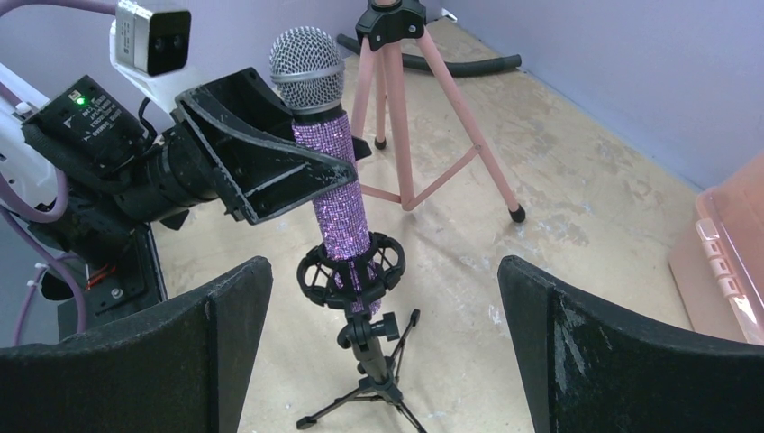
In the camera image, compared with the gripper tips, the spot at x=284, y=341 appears lower.
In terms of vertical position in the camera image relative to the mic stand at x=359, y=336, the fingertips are further up.
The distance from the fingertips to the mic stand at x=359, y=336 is 142 millimeters.
